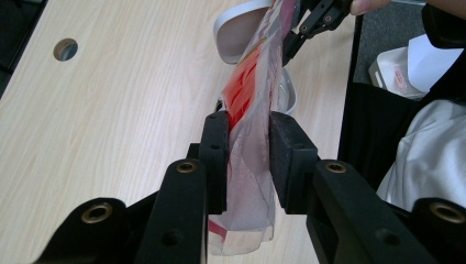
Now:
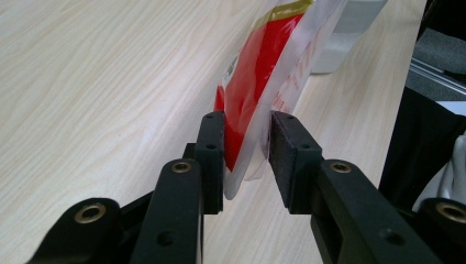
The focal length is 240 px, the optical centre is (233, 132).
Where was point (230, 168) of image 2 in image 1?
moved
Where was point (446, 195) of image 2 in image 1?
[389, 196]
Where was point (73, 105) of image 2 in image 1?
hidden
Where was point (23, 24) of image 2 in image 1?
[52, 166]
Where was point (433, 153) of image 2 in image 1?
[383, 154]
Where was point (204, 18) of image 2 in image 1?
[172, 110]
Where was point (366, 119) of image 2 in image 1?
hidden
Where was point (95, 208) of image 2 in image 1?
on the gripper
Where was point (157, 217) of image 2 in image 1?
on the gripper
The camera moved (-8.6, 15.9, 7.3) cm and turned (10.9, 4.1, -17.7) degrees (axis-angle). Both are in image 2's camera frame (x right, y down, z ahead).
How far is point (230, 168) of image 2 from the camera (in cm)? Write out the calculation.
Same point in image 1: it moved, so can't triangulate
Estimated depth ≈ 10.5 cm
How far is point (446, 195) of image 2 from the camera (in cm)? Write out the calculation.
Same point in image 1: (389, 196)
Lens distortion: small
Corrected for the turn = (389, 196) rotated by (-10.9, -4.1, 17.7) degrees = (344, 289)
Parallax in x = 344 − 446 = -102 px
Pixels from centre = 344 − 233 = 111 px
Depth = (focal length × move right − pixels from centre × move ahead) ÷ parallax = (240 × (-8.6) − 111 × 7.3) ÷ (-102) = (-2064 − 810.3) ÷ (-102) = -2874.3 ÷ (-102) = 28.2 cm
